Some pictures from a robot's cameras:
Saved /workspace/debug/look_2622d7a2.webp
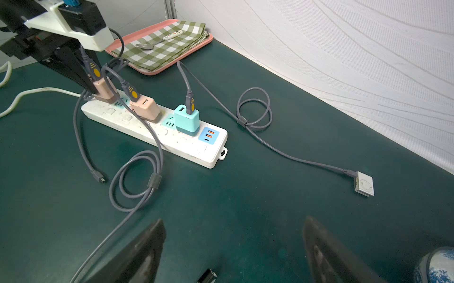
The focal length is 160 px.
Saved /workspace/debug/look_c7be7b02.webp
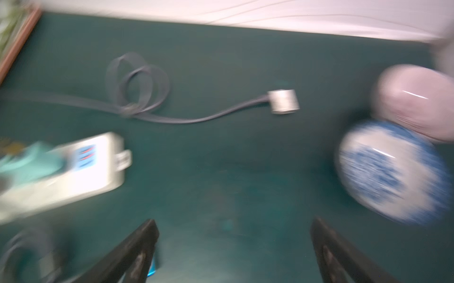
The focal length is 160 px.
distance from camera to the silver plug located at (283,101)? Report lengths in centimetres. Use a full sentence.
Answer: The range from the camera to the silver plug located at (283,101) is 29.7 centimeters.
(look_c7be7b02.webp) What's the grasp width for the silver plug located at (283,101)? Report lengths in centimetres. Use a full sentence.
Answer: The physical width of the silver plug located at (283,101) comes out to 5.5 centimeters.
